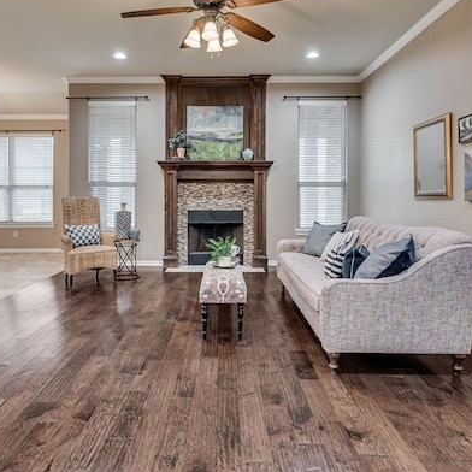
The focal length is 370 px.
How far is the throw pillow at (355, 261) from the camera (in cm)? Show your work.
Edge pixels: (364, 246), (342, 277)
Physical size ≈ 28.9 cm
Apparent size = √((364 - 342)² + (277 - 246)²) = 38 px
Depth = focal length × physical size / apparent size = 370 × 28.9 / 38 = 281.4 cm
